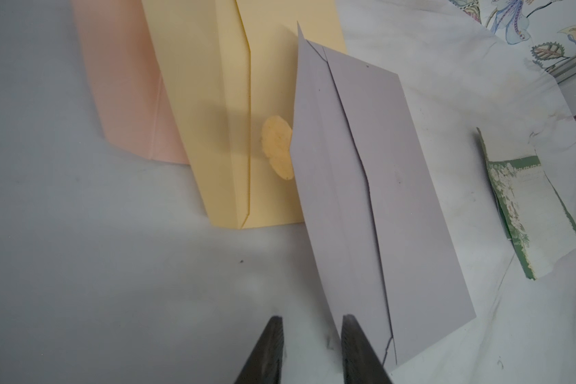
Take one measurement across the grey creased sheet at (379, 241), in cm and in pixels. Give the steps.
Real span ≈ 21.3 cm
Edges: (315, 43), (416, 354)
Span in the image = √((416 - 315)² + (354 - 43)²) = 327 px
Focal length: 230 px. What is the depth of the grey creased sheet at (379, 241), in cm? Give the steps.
Depth = focal length · real span / span in the image = 230 · 21.3 / 327 = 15.0 cm
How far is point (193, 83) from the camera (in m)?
0.120
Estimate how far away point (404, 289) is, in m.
0.153
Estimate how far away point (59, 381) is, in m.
0.079
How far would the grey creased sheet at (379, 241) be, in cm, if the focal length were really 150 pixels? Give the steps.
Depth = focal length · real span / span in the image = 150 · 21.3 / 327 = 9.8 cm
